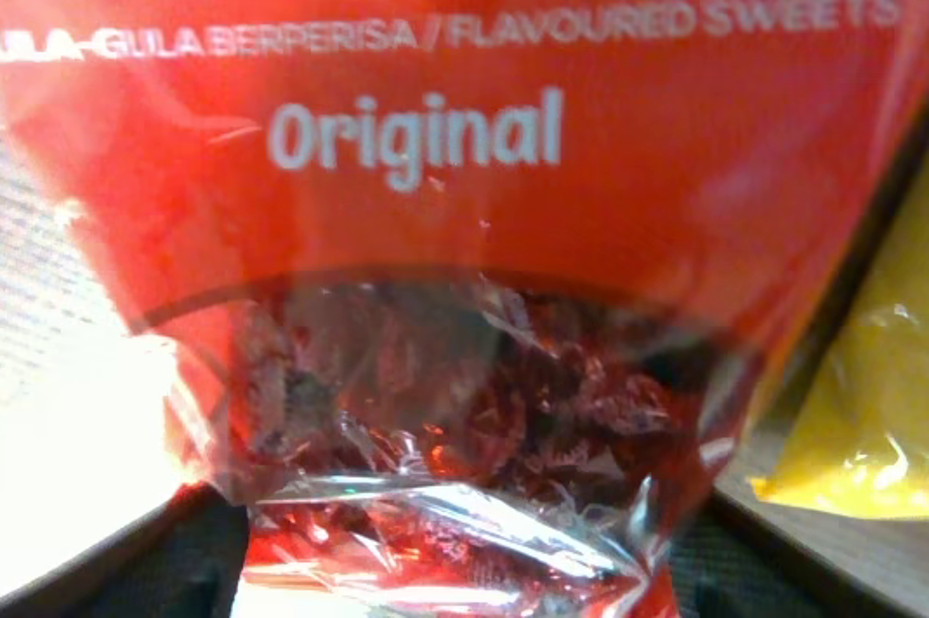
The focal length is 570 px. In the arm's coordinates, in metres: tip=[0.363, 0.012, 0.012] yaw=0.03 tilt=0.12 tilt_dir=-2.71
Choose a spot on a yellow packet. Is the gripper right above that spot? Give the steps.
Yellow packet: at (895, 447)
Where the gripper would land: (447, 505)
Offset right in the picture ≈ 0.064 m
Offset up in the picture ≈ 0.020 m
Picture right, in the arm's axes = (cos(yaw), sin(yaw)) = (cos(0.03), sin(0.03)) = (1.000, 0.030)
Picture up, in the arm's axes = (-sin(yaw), cos(yaw)) = (-0.030, 1.000)
Move = offset right × picture right + offset up × picture up = 0.064 × (1.000, 0.030) + 0.020 × (-0.030, 1.000) = (0.063, 0.022) m
Target = tip + move = (0.363, 0.012) + (0.063, 0.022) = (0.426, 0.034) m
Length of the move = √(0.063² + 0.022²) = 0.067 m
Lined up (within 0.02 m)? 0.067 ≥ 0.02, so no
